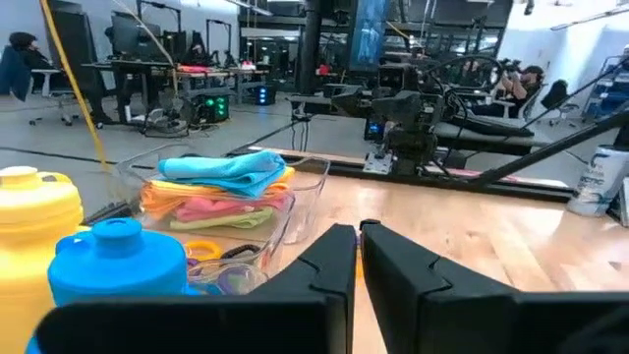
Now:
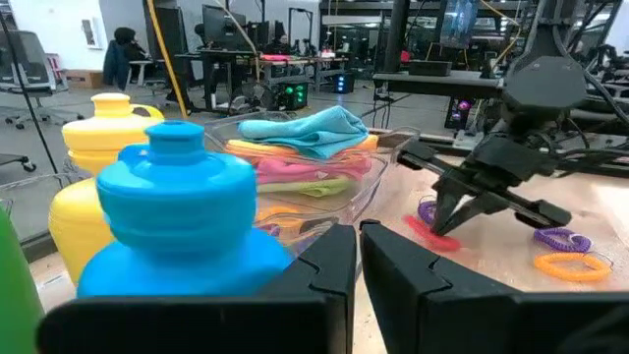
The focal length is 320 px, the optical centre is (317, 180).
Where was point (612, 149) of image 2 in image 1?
[499, 170]
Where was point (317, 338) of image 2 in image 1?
on the gripper
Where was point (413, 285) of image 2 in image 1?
on the gripper
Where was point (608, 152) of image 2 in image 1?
[494, 173]
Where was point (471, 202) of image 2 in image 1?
hidden
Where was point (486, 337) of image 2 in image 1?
on the gripper
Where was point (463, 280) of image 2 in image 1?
on the gripper
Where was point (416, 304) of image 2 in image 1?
on the gripper
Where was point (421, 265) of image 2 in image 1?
on the gripper
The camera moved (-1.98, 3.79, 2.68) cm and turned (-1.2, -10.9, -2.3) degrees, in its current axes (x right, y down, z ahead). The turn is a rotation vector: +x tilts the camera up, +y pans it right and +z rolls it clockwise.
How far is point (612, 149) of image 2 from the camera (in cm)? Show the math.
In image 1: (499, 170)
Lens distortion: small
Corrected for the turn = (499, 170) rotated by (1.2, 10.9, 2.3) degrees = (591, 171)
Disparity in y = 171 - 149 = 22 px
Pixels from centre = 171 - 180 = -9 px
Depth = (focal length * move down - pixels from centre * move ahead) / disparity = (320 * 3.79 - (-9) * 2.68) / 22 = (1212.8 - (-24.12)) / 22 = 1236.92 / 22 = 56.2 cm
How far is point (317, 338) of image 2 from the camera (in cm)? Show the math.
In image 1: it moves with the camera, so can't triangulate
Depth ~ 3.5 cm
